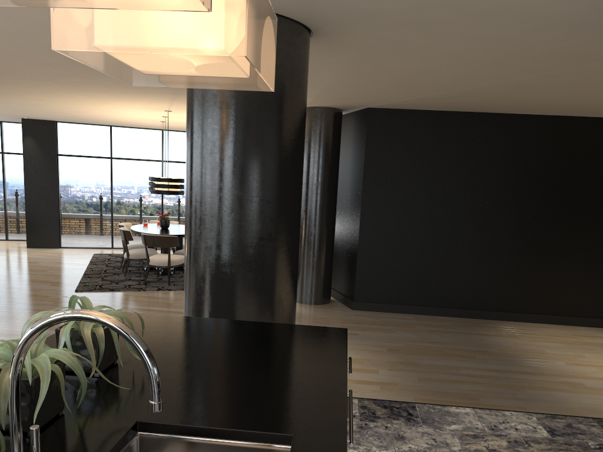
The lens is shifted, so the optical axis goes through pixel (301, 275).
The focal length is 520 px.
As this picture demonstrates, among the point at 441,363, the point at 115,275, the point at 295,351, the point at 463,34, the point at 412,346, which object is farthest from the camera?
the point at 115,275

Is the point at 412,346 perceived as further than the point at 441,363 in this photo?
Yes

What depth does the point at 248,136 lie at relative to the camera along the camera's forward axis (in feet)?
10.7

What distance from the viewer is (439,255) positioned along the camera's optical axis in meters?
7.06

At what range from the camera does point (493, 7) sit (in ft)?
9.52

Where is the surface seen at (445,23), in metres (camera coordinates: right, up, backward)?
(0.90, 1.57, -3.23)

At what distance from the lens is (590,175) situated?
22.0ft

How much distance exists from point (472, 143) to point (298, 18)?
416cm

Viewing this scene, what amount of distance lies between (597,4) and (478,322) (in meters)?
4.72

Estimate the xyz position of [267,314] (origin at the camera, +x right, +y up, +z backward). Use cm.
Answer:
(-23, -27, -357)

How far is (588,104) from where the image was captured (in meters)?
5.76

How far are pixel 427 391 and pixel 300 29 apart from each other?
3.03 m

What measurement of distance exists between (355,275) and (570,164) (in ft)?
10.3

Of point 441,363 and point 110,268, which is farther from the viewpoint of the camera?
point 110,268

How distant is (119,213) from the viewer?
38.8ft

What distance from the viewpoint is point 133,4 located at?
104 cm

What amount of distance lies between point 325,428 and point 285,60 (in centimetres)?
263

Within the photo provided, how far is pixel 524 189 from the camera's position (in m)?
6.82

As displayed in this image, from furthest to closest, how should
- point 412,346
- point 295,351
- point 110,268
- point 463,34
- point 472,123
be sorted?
point 110,268, point 472,123, point 412,346, point 463,34, point 295,351

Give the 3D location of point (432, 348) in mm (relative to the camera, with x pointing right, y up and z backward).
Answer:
(1438, -801, -5705)

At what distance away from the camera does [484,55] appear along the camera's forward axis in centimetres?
392

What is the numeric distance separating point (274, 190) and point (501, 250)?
14.9 feet

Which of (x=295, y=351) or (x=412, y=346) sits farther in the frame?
(x=412, y=346)
